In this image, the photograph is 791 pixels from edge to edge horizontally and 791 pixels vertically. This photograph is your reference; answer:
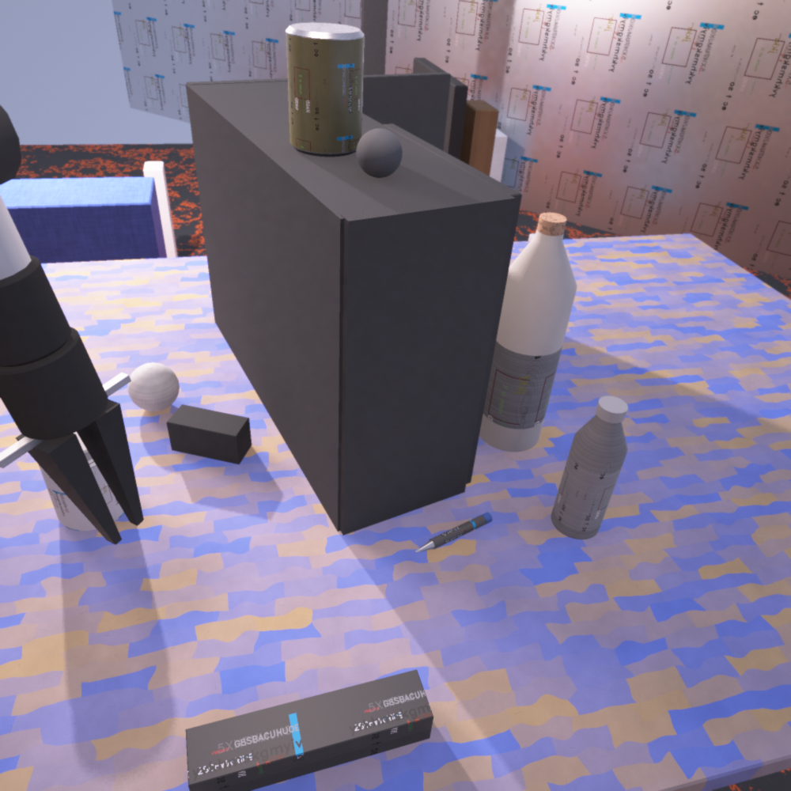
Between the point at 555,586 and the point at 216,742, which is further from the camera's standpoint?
the point at 555,586

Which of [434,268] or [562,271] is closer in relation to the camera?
[434,268]

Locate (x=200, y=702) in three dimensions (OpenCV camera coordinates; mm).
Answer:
(-173, 272, 572)

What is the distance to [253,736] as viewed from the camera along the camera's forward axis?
51.4cm

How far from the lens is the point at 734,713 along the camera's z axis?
59.3 centimetres

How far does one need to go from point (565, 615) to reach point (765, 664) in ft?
0.64

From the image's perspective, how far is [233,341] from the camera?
3.271ft

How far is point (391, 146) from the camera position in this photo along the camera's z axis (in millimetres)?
578

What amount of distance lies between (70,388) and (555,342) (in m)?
0.55

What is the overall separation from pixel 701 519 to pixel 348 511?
43.4cm

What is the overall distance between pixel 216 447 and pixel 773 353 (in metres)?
0.95

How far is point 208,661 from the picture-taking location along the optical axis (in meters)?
0.60

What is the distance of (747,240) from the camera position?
3.48 metres

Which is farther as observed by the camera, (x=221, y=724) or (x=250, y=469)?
(x=250, y=469)

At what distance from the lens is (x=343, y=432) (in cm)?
64.8

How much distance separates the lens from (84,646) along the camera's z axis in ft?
1.99

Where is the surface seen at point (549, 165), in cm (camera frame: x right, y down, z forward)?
(91.9, -137.3, 384.5)
